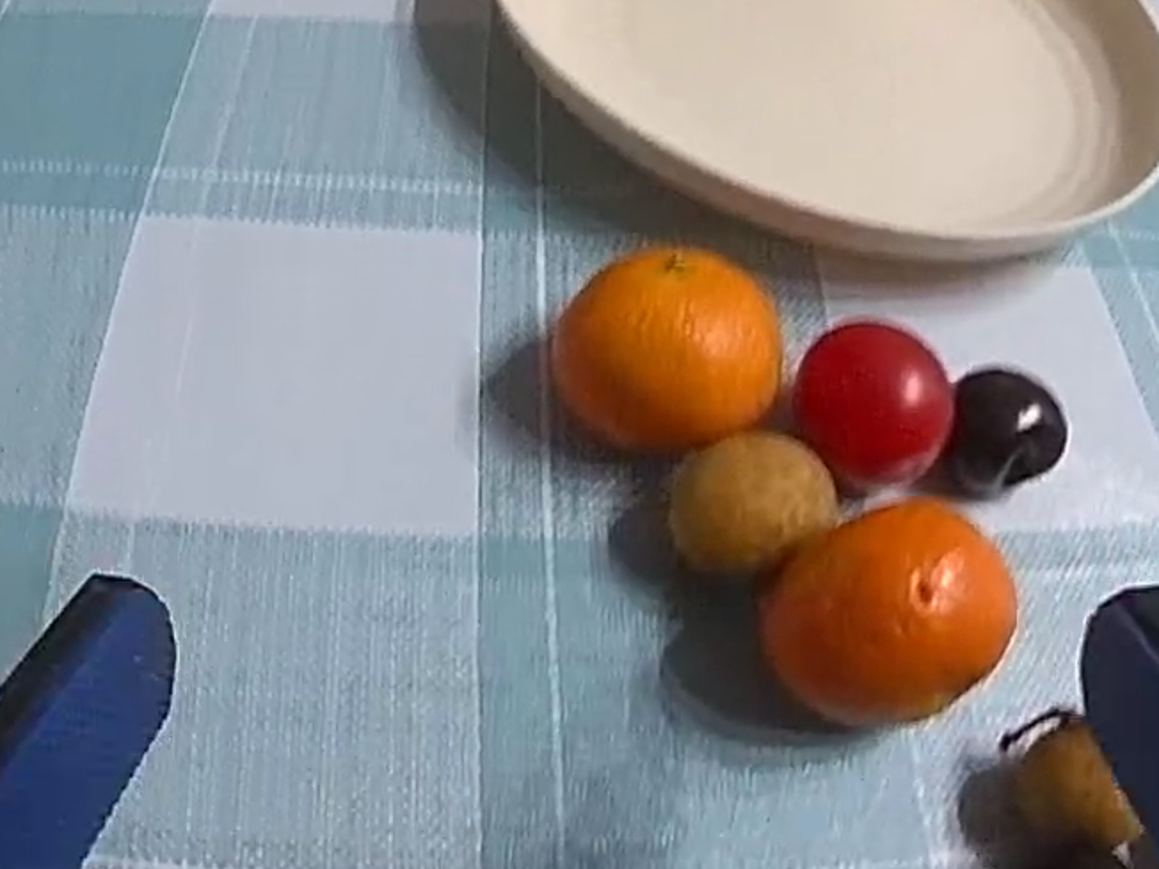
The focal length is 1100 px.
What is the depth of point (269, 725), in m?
0.153
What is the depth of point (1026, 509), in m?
0.202
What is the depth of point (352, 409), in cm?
19.4
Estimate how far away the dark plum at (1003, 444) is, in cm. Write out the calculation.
Actual span: about 2.5 cm
Edge pixels: (989, 500), (1022, 371)
Apparent span = sqrt((1022 - 989)^2 + (500 - 371)^2) = 133 px
Depth = focal length * actual span / apparent span = 1100 * 2.5 / 133 = 20.7 cm
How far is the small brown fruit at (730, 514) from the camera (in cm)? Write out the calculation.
Actual span: about 2.7 cm
Edge pixels: (673, 543), (826, 467)
Apparent span = sqrt((826 - 673)^2 + (543 - 467)^2) = 171 px
Depth = focal length * actual span / apparent span = 1100 * 2.7 / 171 = 17.4 cm
